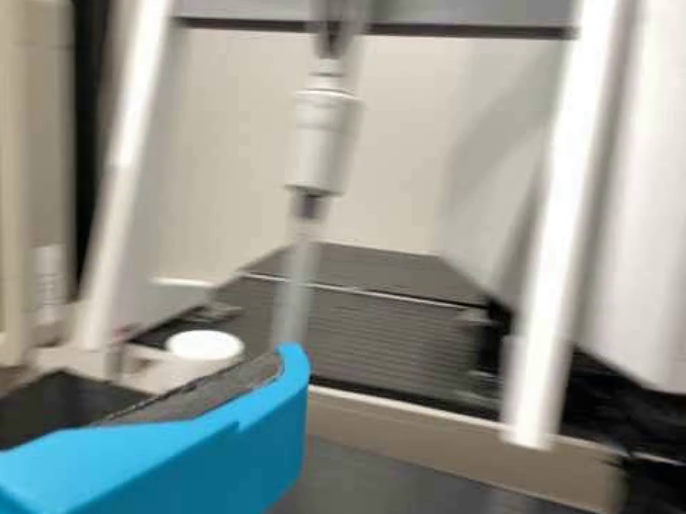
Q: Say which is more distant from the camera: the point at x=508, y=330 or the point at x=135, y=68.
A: The point at x=508, y=330.
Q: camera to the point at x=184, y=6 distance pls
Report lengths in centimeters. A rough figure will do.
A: 44 cm.
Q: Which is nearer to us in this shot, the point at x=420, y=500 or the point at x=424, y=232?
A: The point at x=420, y=500.
